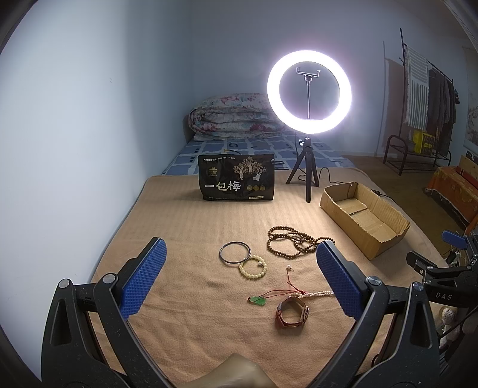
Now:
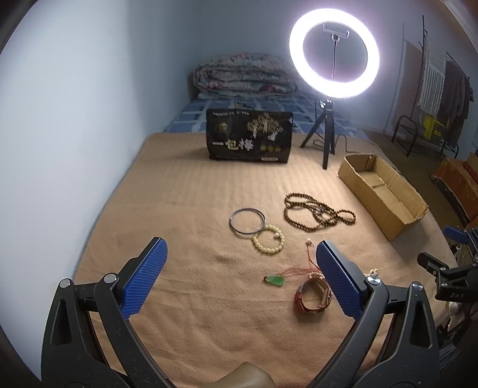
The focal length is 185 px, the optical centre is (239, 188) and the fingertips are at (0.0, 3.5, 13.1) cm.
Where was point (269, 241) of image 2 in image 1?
[253, 269]
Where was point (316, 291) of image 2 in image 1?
[295, 309]
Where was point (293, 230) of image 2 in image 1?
[275, 258]
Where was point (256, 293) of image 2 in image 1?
[242, 311]
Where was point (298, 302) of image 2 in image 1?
[278, 318]
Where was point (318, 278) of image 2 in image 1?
[296, 297]
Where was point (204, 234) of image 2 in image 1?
[198, 264]
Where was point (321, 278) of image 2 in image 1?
[300, 297]
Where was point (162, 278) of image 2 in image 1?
[161, 299]
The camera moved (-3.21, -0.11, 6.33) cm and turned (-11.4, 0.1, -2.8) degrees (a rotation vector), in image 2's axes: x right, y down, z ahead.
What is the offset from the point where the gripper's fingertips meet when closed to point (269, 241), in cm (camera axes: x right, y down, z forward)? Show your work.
Same point in image 1: (253, 269)
Lens distortion: small
With the camera's turn undone = (253, 269) rotated by (11.4, -0.1, 2.8) degrees = (249, 229)
Shift in x = 249 − 269 = -20 px
Pixels from centre = 249 − 239 = 10 px
Depth = (focal length × move right − pixels from centre × move ahead) / shift = (185 × (-3.21) − 10 × 6.33) / (-20) = (-593.85 − 63.3) / (-20) = -657.15 / (-20) = 32.9 cm
Right of the camera ≈ 5.6 cm
Down from the camera ≈ 9.8 cm
Offset = (right, down, depth) − fingertips = (5.6, 9.8, 32.9) − (0.0, 3.5, 13.1) = (5.6, 6.3, 19.8) cm
If I closed now, would that point be between the fingertips? no
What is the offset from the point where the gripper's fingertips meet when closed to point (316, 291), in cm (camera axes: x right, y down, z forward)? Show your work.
Same point in image 1: (295, 309)
Lens distortion: too large to triangulate
Estimated depth ≈ 24.7 cm
Right of the camera ≈ 12.5 cm
Down from the camera ≈ 16.8 cm
Offset = (right, down, depth) − fingertips = (12.5, 16.8, 24.7) − (0.0, 3.5, 13.1) = (12.5, 13.3, 11.6) cm
If I closed now, would that point be between the fingertips? no
